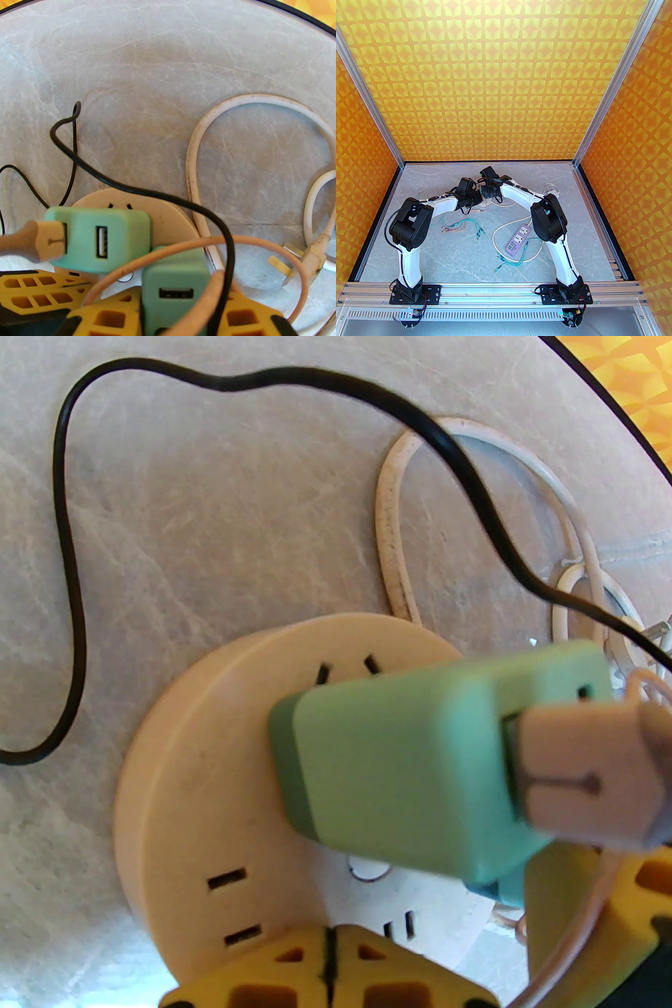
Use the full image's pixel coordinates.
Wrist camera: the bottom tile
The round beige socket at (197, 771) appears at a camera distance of 0.080 metres.
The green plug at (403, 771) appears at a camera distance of 0.059 metres.
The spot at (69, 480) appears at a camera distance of 0.094 metres.
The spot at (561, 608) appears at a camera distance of 0.194 metres.
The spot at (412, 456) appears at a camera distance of 0.157 metres.
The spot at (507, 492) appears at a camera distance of 0.187 metres.
